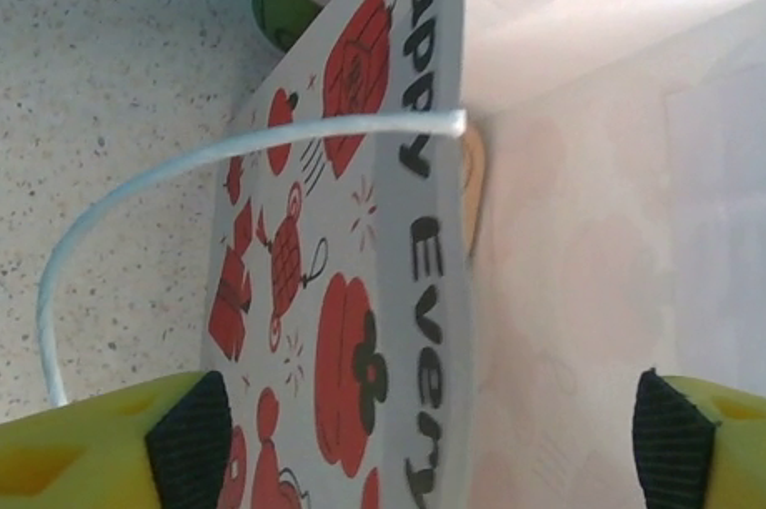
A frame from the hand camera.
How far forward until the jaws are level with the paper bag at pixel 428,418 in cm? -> approx. 2.7 centimeters
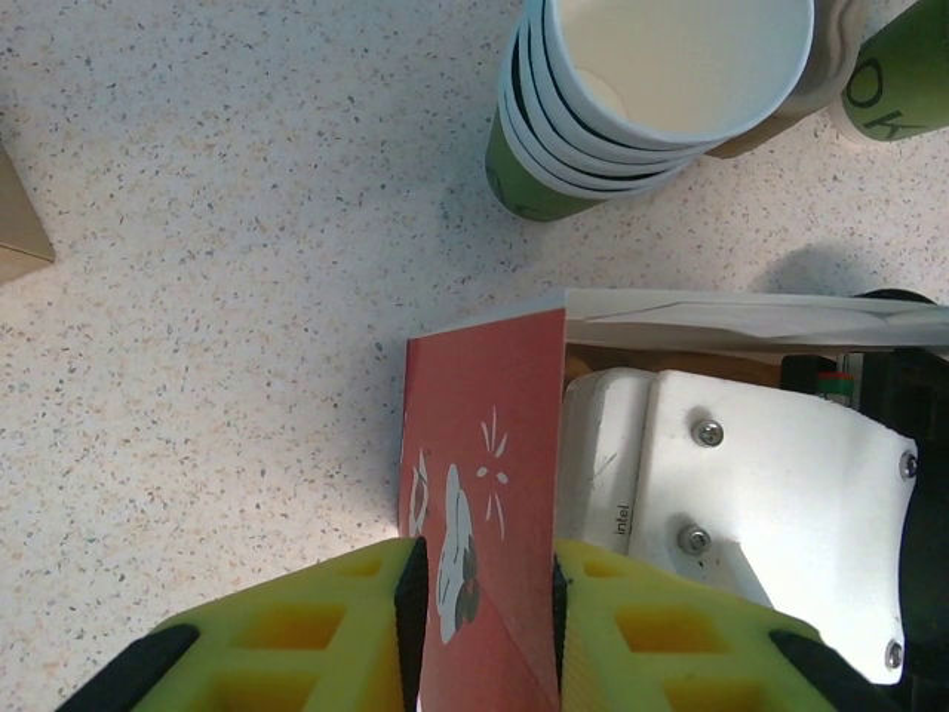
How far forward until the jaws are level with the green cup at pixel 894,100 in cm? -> approx. 29.6 centimeters
